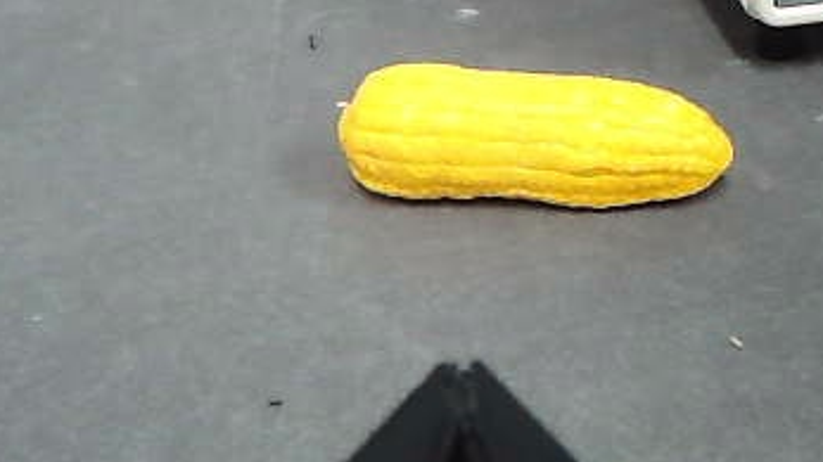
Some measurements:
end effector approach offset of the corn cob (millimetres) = 237
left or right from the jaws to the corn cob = right
